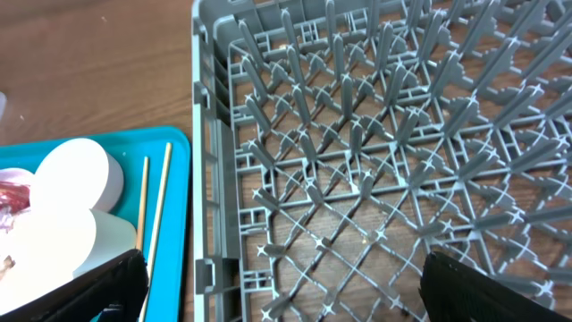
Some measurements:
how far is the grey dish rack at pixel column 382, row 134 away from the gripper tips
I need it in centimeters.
28.6 cm

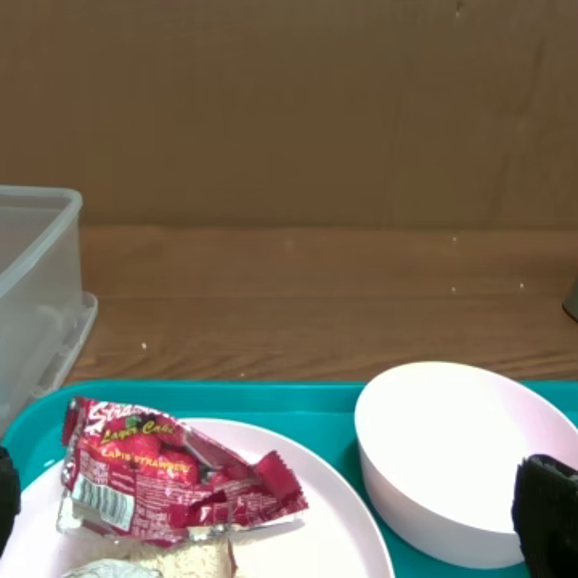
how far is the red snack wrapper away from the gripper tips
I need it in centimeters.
19.1 cm

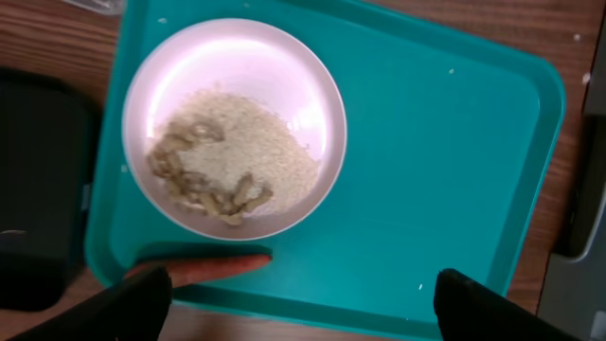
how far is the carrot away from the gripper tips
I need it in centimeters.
20.6 cm

